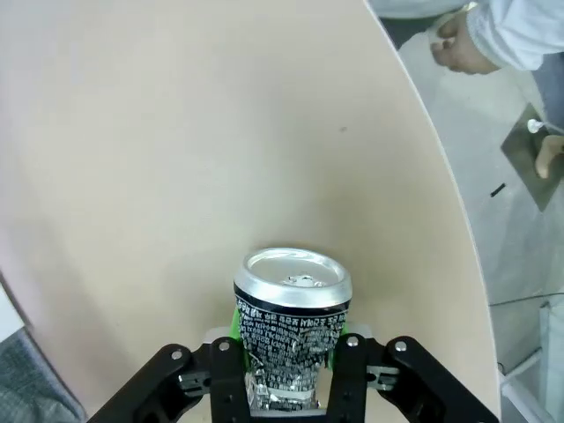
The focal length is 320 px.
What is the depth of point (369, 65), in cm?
15.4
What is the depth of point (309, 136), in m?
0.16
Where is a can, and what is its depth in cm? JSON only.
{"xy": [293, 291], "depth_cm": 10.8}
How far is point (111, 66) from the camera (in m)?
0.15
